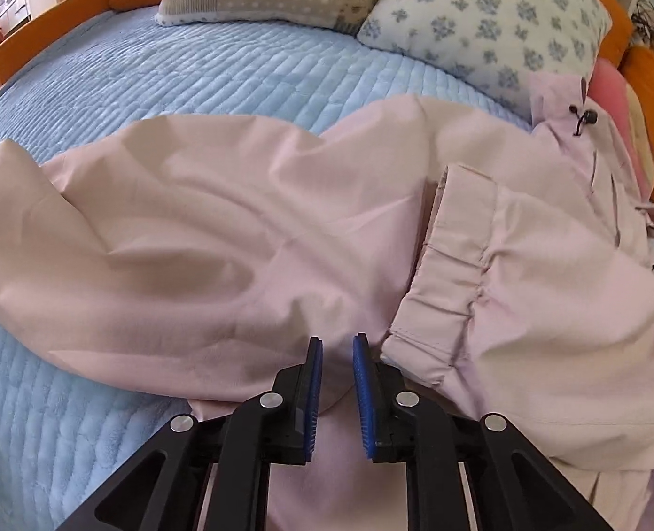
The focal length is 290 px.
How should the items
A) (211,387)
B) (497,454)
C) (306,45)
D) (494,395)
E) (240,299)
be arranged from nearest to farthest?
(497,454) < (494,395) < (211,387) < (240,299) < (306,45)

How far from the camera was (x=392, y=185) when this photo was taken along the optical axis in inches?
5.49

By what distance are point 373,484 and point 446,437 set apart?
5.4 centimetres

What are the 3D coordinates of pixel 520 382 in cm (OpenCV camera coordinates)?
(7.2, 4.3, 8.4)

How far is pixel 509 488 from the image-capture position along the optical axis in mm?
40

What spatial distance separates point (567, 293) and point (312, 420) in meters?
0.105

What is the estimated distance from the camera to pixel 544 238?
93 mm

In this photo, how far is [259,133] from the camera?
16.3cm

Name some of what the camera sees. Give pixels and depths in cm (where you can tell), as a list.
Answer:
- floral pillow (486, 21)
- blue quilted bed (152, 87): 22.2 cm
- pink jacket (246, 251): 14.4 cm

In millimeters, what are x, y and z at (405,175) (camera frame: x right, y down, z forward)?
(40, -47, 141)

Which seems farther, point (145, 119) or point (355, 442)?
point (145, 119)

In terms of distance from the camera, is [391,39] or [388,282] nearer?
[388,282]

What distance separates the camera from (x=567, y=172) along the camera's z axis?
0.508ft

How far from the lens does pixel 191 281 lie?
0.130 meters

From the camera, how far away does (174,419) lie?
0.211 feet

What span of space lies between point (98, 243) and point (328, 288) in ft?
0.403

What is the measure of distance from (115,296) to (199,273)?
4.7cm

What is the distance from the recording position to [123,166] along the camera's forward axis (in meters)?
0.131
